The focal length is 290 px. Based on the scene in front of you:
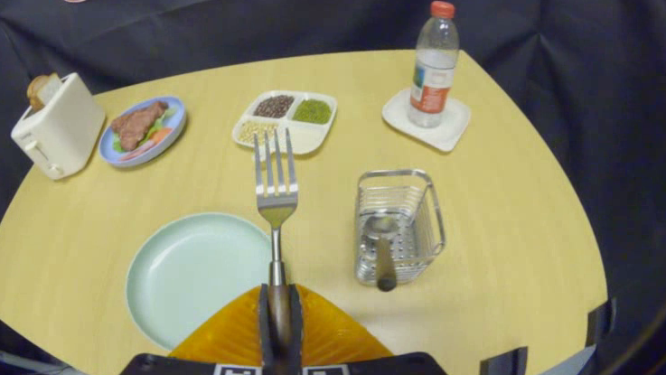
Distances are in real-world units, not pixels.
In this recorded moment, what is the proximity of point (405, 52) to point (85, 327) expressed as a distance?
892 millimetres

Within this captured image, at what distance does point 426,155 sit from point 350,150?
0.390 feet

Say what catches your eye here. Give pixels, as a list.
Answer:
- fork (275, 192)

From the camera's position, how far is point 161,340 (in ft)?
0.759

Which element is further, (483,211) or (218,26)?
(218,26)

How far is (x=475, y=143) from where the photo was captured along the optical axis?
1.454 feet

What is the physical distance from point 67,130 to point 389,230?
22.81 inches

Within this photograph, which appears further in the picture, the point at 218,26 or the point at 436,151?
the point at 218,26

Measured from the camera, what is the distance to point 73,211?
13.98 inches

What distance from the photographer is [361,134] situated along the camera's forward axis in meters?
0.459

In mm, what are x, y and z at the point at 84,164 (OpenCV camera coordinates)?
(-486, -41, 418)

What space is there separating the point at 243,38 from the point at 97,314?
0.824m

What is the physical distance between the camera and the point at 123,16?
0.526 meters

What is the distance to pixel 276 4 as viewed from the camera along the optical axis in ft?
2.051

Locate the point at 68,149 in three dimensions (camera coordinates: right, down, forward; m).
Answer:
(-0.488, -0.069, 0.369)

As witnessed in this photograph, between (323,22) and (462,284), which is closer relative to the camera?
(462,284)

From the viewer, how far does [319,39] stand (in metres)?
0.737

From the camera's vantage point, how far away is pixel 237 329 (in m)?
0.094
